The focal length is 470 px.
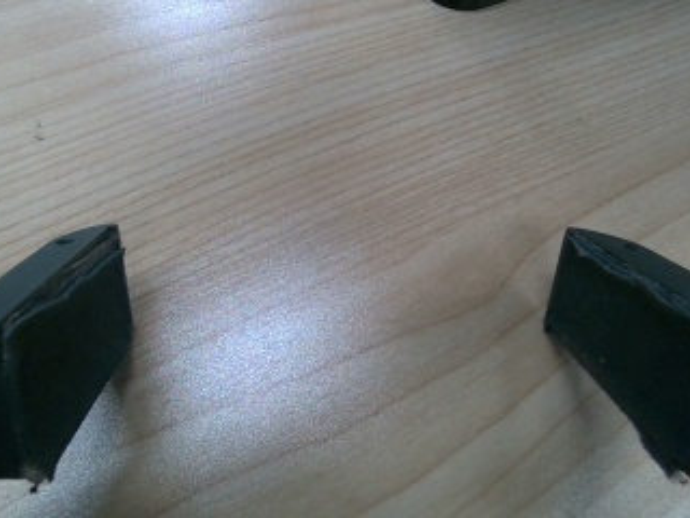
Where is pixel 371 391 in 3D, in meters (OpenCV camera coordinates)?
(0.005, 0.026, 0.094)

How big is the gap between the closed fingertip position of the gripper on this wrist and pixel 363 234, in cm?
0.9

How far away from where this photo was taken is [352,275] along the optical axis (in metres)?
0.10

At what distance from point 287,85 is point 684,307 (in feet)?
0.32

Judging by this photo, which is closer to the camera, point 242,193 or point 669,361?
point 669,361

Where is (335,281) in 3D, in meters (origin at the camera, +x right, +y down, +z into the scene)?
(-0.002, 0.005, 0.102)

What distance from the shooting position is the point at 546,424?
9.5cm

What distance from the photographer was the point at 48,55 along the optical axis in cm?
12.0

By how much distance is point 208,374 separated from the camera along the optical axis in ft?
0.30

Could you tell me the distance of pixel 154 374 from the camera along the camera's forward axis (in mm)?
90

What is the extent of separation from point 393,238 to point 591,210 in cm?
5.0

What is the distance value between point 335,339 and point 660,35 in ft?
0.45

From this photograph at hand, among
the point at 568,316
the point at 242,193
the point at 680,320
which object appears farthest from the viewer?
the point at 242,193

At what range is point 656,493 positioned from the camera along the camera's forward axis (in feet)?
0.30

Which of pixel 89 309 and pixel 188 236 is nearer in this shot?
pixel 89 309

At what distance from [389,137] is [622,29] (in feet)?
0.28

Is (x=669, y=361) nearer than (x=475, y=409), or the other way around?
(x=669, y=361)

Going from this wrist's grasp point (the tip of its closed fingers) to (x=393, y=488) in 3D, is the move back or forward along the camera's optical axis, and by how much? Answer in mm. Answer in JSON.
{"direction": "back", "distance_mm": 25}

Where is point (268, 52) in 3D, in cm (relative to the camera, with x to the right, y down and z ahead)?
(-2.1, -5.7, 12.8)

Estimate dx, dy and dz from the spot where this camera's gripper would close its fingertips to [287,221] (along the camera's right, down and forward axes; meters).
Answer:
(-0.014, -0.011, -0.005)

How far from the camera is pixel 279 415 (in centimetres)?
9.0

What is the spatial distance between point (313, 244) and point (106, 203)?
0.05 metres

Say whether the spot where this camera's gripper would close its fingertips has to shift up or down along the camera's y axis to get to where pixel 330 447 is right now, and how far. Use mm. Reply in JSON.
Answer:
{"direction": "down", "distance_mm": 34}

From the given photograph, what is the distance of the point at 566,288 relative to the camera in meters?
0.09

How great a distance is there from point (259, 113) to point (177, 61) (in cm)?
2.9

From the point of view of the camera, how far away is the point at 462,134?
0.12 meters

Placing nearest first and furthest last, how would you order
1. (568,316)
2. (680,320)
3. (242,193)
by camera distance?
(680,320)
(568,316)
(242,193)
